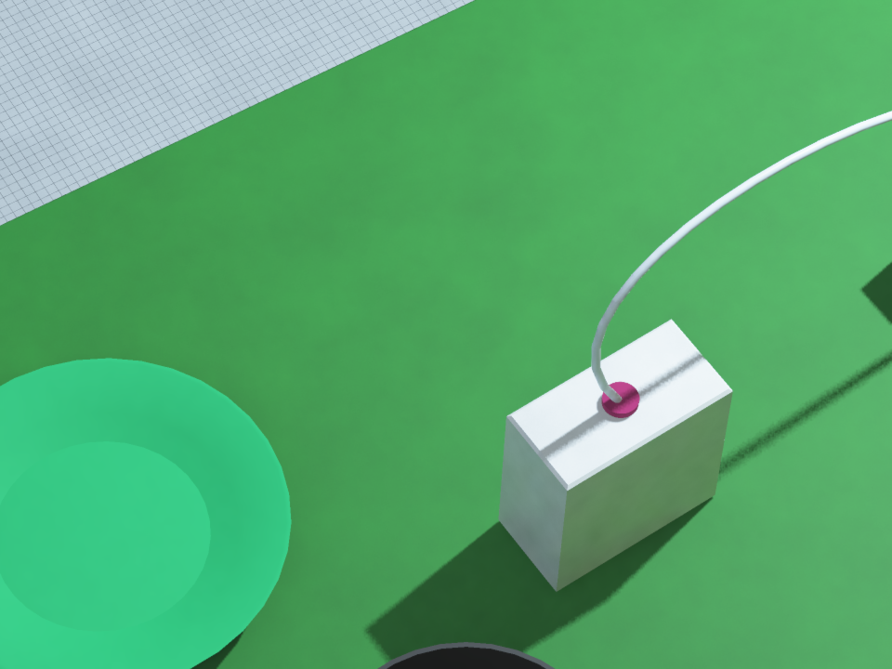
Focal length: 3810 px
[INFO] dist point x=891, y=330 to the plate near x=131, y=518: 0.49 metres
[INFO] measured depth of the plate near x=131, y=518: 2.32 metres
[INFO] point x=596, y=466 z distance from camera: 2.20 metres
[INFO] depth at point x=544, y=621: 2.29 metres
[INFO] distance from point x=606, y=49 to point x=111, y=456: 0.45 metres
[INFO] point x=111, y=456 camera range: 2.34 metres
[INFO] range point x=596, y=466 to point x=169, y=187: 0.40 metres
